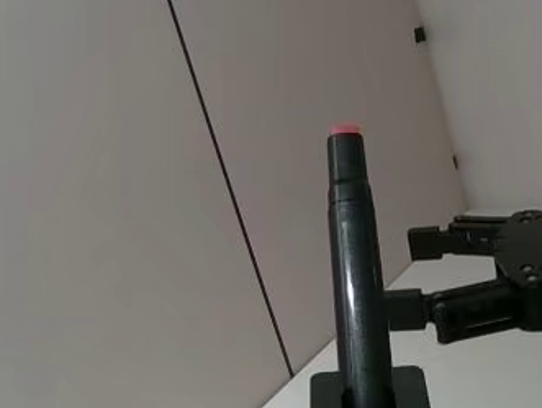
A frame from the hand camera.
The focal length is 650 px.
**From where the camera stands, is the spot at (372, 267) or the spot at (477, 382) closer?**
The spot at (372, 267) is the nearer one.

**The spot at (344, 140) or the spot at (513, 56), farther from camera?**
Probably the spot at (513, 56).

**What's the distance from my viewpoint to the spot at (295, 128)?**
Approximately 609 millimeters.

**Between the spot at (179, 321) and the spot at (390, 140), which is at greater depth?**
The spot at (390, 140) is deeper.

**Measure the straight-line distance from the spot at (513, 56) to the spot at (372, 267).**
roughly 643 millimeters

